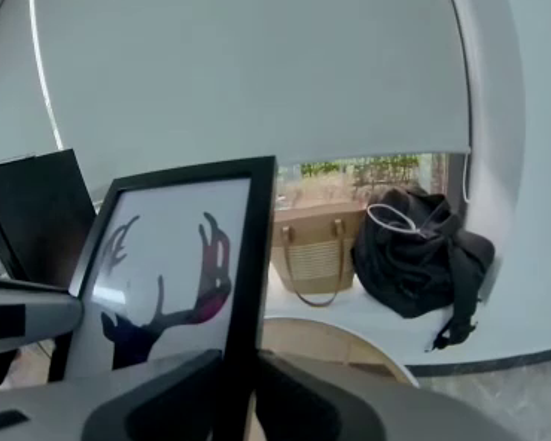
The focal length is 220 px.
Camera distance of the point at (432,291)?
About 0.50 m.

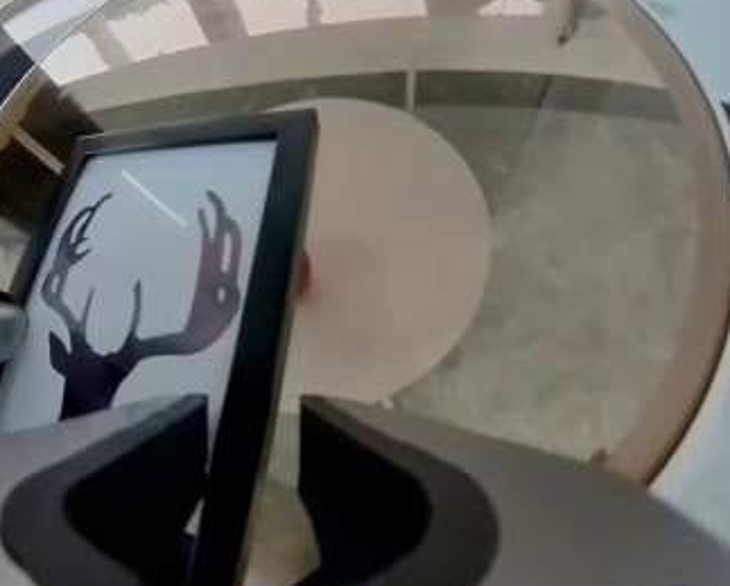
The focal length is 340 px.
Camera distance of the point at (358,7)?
About 0.34 m.

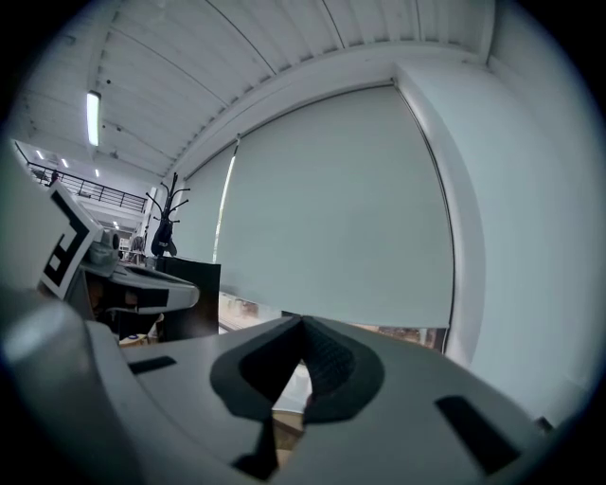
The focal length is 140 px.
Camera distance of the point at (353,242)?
About 0.70 m.

